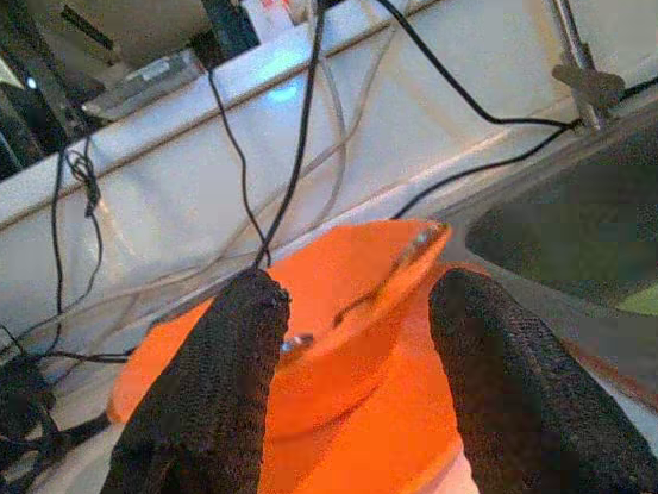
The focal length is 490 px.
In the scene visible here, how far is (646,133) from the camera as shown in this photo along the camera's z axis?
1.582ft

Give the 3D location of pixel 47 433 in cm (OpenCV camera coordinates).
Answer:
(-21.6, 14.3, 35.6)

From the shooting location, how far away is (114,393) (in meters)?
0.24

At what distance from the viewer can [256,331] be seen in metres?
0.08

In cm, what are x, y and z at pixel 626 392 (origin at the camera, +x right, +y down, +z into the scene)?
(10.3, 5.0, 16.6)

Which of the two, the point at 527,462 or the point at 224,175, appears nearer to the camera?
the point at 527,462

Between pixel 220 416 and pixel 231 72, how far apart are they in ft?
1.62

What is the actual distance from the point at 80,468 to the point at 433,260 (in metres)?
0.30

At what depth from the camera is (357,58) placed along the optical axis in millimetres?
521

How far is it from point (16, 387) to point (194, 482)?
0.52 m

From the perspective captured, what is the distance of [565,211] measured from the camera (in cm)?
48.2

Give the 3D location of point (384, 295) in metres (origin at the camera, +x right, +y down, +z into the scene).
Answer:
(0.023, 0.020, 0.193)

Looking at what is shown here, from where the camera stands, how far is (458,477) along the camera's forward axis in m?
0.16

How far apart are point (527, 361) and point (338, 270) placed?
247 millimetres

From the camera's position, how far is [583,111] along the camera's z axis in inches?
20.19

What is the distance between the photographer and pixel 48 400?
0.49 m

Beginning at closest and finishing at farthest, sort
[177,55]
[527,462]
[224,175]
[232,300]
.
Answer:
[527,462]
[232,300]
[177,55]
[224,175]

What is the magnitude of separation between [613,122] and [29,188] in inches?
24.62

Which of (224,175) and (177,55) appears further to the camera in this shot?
(224,175)

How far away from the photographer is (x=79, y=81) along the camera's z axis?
576mm

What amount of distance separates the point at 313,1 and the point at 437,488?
18.69 inches

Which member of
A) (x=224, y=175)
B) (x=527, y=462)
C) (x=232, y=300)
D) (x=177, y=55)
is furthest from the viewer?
(x=224, y=175)

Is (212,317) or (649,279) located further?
(649,279)
